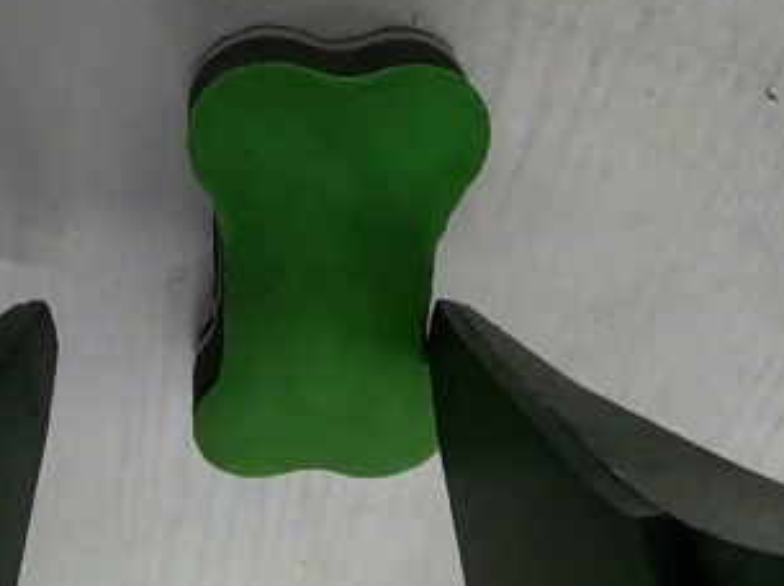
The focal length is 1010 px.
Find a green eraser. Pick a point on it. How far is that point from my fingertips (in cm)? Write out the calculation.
Where the fingertips would meet: at (239, 322), depth ≈ 14.9 cm
Green eraser: at (332, 150), depth ≈ 13.1 cm
Ahead = object depth − fingertip depth = 13.1 − 14.9 = -1.8 cm
Right of the fingertips ≈ 1.2 cm
Down from the fingertips ≈ -2.4 cm
Total distance = √(ahead² + right² + down²) = √((-1.8)² + 1.2² + (-2.4)²) = 3.2 cm
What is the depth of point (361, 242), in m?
0.137
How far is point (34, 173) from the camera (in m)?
0.154
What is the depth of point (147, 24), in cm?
14.2
